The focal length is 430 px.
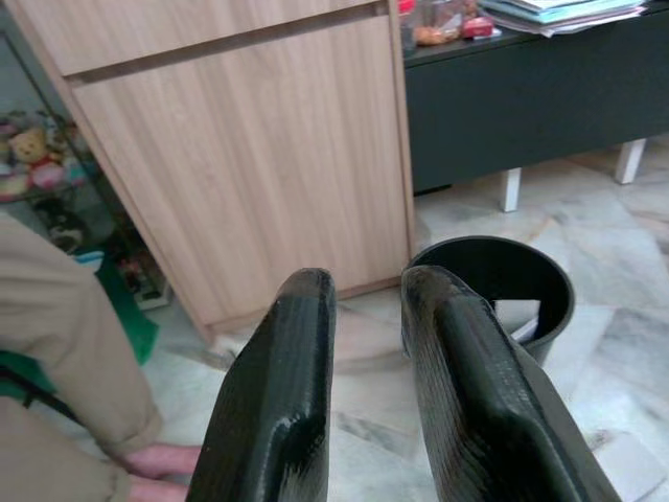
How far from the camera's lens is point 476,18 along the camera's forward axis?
3.375 ft

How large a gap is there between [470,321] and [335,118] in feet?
2.60

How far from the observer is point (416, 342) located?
0.09m

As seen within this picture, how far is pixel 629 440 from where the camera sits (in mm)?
787

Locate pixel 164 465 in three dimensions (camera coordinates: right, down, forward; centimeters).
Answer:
(-33.8, 43.2, 84.5)

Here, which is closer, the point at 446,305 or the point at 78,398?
the point at 446,305

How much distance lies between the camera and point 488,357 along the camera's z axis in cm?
6.4

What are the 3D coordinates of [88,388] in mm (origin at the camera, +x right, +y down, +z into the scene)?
(-400, 228, 691)

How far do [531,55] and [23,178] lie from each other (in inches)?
49.02

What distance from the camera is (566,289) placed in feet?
2.46

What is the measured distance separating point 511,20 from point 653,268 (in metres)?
0.72

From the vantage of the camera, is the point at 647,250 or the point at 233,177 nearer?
the point at 233,177

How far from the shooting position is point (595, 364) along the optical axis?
0.92 m

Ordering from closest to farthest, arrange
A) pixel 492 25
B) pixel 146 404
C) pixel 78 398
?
pixel 78 398 < pixel 146 404 < pixel 492 25

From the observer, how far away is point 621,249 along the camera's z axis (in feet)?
3.81

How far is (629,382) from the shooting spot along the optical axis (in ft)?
2.89

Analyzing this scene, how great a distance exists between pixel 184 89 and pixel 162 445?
2.267 feet

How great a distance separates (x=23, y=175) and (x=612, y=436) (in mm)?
1433

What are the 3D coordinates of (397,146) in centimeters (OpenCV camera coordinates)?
(12.8, -20.8, 87.7)

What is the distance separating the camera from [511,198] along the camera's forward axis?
1320 mm

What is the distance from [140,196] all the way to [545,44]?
3.036 ft

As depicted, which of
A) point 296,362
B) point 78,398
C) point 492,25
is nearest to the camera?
point 296,362
